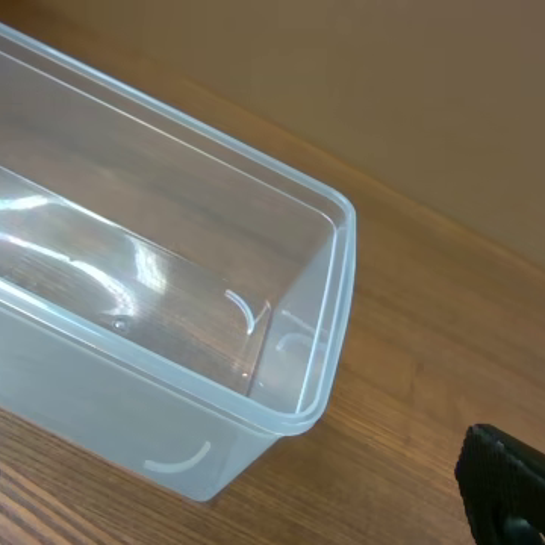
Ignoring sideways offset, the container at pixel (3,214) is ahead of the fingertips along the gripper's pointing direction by 24 centimetres.
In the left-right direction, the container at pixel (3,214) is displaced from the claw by 15 centimetres to the left.
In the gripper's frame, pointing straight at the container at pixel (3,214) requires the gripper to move down.
